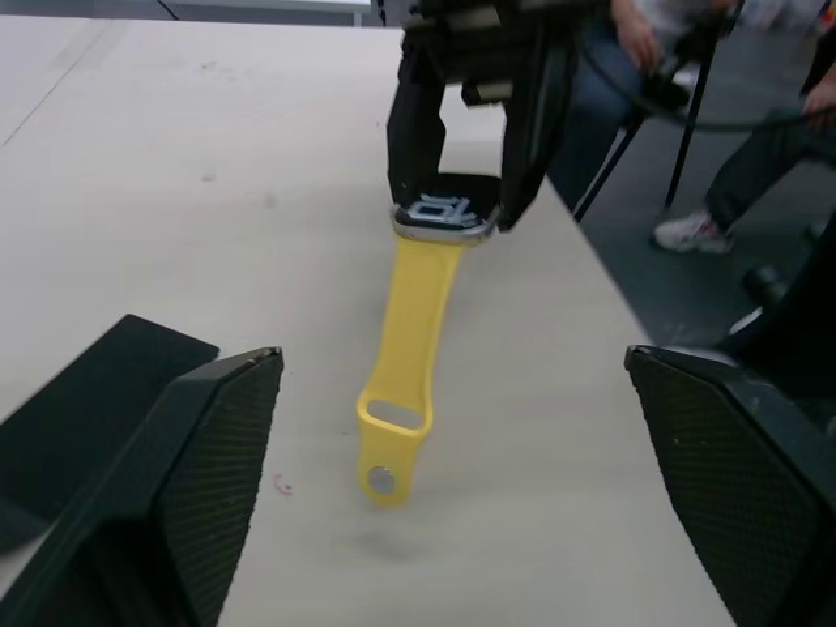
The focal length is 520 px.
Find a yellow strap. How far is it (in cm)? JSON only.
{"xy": [425, 264], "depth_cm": 18.0}
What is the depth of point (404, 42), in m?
0.20
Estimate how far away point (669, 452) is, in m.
0.09
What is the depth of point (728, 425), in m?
0.07
